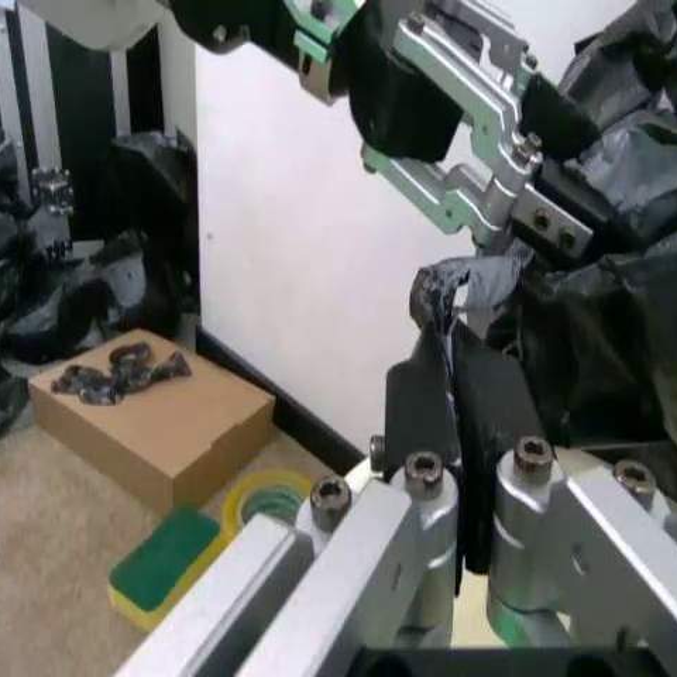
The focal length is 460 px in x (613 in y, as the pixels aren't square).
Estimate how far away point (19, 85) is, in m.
0.94
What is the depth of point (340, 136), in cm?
57.1
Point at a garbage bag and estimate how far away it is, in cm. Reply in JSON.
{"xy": [120, 289], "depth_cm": 80.3}
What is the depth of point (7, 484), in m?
0.58
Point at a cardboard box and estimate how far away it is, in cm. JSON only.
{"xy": [182, 436], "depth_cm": 61.4}
